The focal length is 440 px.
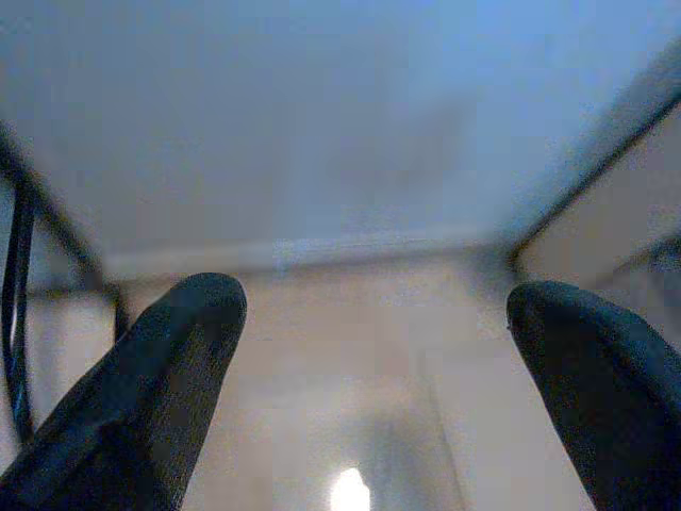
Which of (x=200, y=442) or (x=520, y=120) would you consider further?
(x=520, y=120)

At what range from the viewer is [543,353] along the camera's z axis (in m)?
0.09

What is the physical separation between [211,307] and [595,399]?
0.07m

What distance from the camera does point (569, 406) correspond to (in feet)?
0.26

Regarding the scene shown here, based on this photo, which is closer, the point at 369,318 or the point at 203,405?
the point at 203,405

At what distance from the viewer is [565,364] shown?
81 mm

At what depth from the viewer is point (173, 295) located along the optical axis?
0.08 m

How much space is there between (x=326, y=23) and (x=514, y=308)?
33.8cm

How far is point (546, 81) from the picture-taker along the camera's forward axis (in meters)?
0.47

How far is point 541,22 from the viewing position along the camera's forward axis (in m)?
0.41

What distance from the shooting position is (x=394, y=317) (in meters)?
0.80

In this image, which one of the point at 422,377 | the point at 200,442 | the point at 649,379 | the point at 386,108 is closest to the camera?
the point at 649,379

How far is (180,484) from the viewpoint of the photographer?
76mm

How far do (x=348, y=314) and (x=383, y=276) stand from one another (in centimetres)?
10.3

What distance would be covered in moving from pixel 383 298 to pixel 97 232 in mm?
484

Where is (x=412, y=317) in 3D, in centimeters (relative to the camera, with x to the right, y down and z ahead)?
(12.7, 11.8, 80.8)

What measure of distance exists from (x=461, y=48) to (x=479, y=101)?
8.3 cm

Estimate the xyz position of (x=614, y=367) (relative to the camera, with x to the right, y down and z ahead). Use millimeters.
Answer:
(42, 18, 68)

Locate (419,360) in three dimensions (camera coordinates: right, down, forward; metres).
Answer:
(0.134, 0.188, 0.772)

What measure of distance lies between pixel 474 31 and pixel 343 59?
0.406ft

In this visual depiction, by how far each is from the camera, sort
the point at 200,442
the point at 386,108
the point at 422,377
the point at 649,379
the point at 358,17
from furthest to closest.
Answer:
the point at 422,377, the point at 386,108, the point at 358,17, the point at 200,442, the point at 649,379

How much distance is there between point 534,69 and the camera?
45.6 cm

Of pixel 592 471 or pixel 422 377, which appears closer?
pixel 592 471
